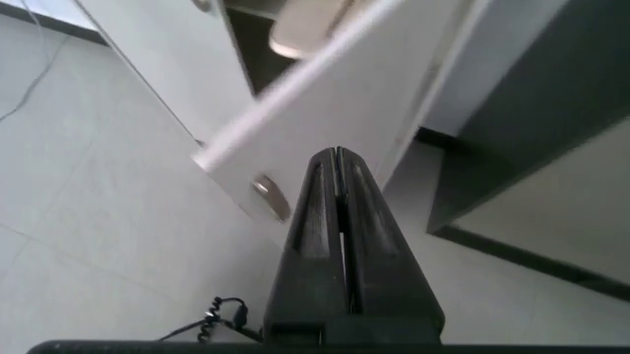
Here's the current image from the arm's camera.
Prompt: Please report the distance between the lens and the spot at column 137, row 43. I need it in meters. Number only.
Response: 0.667

